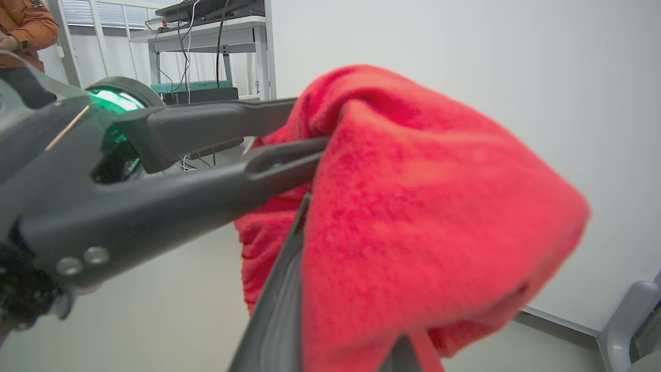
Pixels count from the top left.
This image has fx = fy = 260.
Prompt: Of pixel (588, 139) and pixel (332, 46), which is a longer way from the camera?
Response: pixel (332, 46)

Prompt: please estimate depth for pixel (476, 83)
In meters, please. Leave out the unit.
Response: 0.51

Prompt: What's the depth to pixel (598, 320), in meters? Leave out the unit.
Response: 0.53

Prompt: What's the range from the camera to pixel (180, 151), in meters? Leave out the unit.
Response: 0.10

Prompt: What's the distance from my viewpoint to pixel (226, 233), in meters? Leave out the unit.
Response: 1.02

